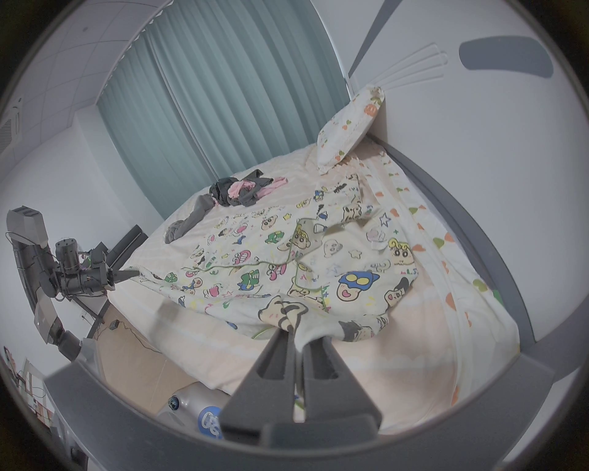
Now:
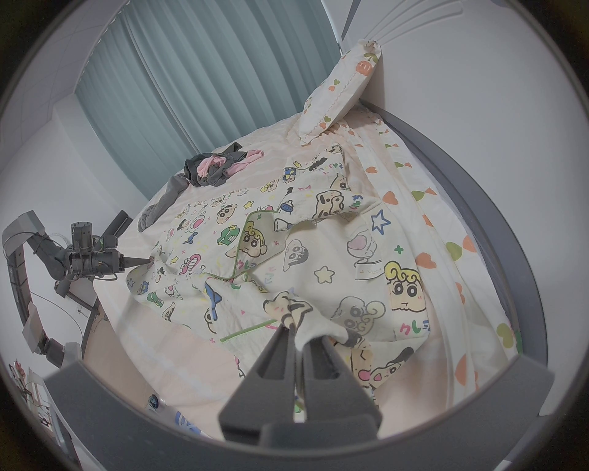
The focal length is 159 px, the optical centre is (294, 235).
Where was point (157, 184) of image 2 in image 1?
[173, 201]
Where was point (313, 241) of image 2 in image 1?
[343, 237]
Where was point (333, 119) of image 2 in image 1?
[346, 153]
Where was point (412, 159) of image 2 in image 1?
[409, 184]
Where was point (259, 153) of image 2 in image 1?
[283, 180]
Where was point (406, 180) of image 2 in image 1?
[404, 200]
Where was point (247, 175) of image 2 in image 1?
[278, 196]
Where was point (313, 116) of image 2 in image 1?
[329, 150]
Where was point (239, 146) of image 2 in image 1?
[261, 173]
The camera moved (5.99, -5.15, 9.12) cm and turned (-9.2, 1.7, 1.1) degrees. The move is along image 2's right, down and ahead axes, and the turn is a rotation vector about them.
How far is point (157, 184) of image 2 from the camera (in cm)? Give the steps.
Same point in image 1: (173, 201)
Lens distortion: too large to triangulate
Estimated depth ≈ 186.5 cm
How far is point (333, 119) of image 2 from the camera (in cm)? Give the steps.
Same point in image 1: (346, 153)
Lens distortion: too large to triangulate
Estimated depth ≈ 43.6 cm
